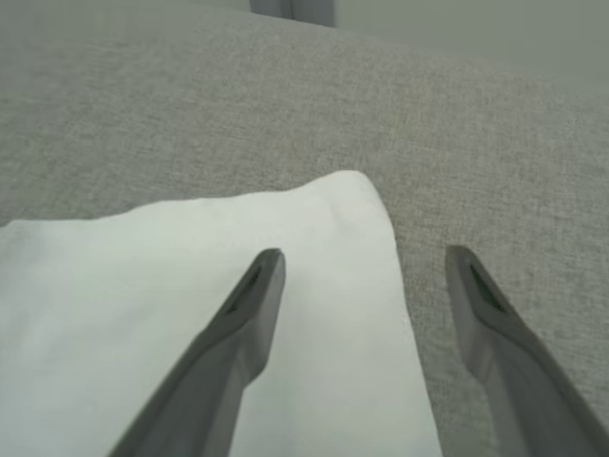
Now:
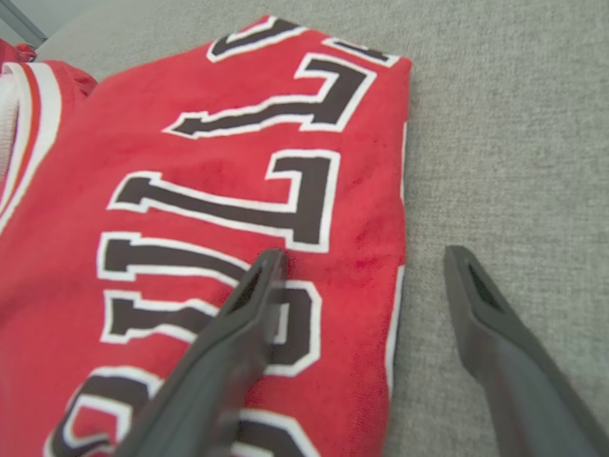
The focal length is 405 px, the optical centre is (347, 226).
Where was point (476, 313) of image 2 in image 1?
on the gripper
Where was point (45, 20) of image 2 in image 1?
out of view
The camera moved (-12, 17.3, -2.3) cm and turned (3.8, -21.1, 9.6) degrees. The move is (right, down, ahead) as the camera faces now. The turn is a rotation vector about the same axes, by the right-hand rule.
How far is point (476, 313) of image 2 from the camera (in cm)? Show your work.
Same point in image 1: it moves with the camera, so can't triangulate
Depth ~ 8.1 cm
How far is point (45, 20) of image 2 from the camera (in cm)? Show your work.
Same point in image 1: out of view, so can't triangulate
Depth ~ 91.5 cm
